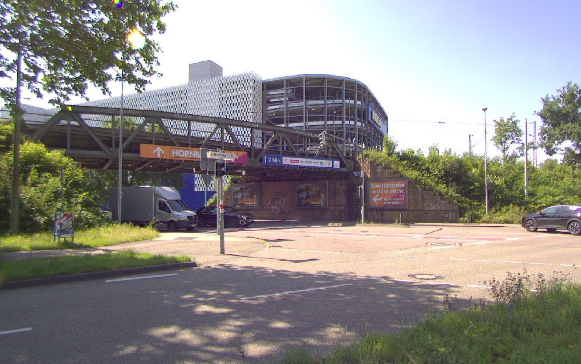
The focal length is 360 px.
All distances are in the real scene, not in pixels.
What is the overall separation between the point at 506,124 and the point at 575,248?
3564cm

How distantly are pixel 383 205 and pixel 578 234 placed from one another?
763 inches

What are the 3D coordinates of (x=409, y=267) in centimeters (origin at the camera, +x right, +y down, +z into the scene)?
(295, 204, 898)

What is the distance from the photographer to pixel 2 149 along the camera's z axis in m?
21.5

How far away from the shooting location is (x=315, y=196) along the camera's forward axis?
39.7 metres

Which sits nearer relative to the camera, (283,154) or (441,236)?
(441,236)

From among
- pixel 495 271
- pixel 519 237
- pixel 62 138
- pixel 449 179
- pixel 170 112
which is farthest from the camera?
pixel 449 179

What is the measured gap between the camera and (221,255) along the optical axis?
11482 mm

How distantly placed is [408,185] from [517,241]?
20667 mm

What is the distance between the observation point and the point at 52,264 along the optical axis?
8.25 m

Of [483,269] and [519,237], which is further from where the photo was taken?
[519,237]

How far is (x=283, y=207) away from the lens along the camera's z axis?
41309mm

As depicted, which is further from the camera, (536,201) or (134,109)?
(536,201)

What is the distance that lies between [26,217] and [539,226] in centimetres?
2848

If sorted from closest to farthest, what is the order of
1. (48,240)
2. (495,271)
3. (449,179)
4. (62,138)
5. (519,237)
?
(495,271)
(48,240)
(519,237)
(62,138)
(449,179)

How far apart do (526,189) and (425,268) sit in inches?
1370

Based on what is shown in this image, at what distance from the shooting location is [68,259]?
29.5 feet

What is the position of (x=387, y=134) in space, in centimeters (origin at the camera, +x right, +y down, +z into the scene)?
(1065, -497, 4049)

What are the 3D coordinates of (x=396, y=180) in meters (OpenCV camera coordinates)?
(10.48, -0.13, 36.40)

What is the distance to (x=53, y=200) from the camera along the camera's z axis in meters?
18.5

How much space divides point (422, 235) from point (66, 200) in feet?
63.2

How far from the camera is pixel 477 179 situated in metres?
37.1

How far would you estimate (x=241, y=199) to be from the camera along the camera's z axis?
43.4 m
